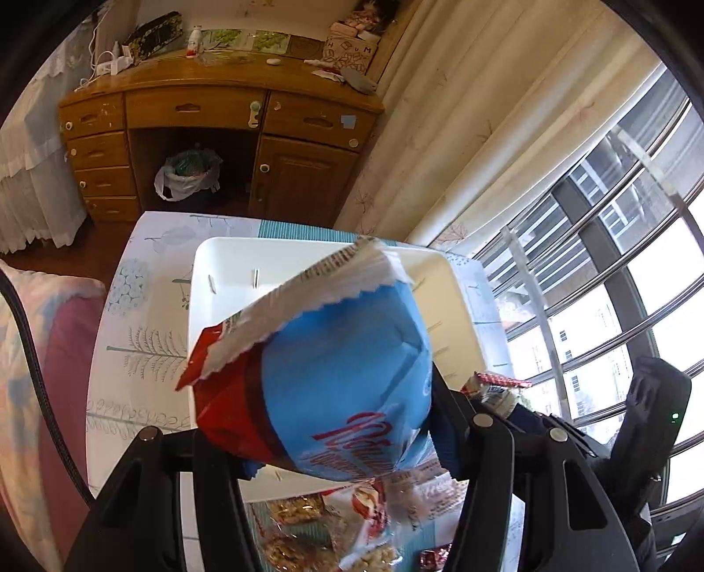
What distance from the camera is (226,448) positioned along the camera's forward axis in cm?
6.2

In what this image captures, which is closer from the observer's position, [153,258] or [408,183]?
[153,258]

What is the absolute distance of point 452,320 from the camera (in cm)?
34.7

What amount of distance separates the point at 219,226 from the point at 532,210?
2.101 ft

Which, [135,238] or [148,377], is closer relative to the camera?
[148,377]

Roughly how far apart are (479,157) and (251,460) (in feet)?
1.38

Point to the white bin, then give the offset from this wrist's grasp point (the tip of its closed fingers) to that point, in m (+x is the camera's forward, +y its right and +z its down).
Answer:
[210, 273], offset (0.149, -0.159, -0.064)

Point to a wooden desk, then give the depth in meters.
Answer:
(210, 110), 0.583 meters

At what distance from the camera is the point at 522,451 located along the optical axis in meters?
0.07

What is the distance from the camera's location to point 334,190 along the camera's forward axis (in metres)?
0.94

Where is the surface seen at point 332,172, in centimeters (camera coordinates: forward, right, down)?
(86.5, -6.2, -43.7)

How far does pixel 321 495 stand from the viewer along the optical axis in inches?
7.96

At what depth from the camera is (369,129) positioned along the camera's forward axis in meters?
0.72

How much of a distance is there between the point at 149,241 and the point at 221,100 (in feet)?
1.84

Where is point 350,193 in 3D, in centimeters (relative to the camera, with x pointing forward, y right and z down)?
(88.3, 0.2, -36.1)

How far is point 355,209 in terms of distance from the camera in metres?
0.85

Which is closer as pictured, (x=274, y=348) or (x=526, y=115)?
(x=274, y=348)

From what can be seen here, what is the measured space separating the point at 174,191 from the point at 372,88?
2.943 ft

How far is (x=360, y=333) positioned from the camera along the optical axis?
0.06 meters
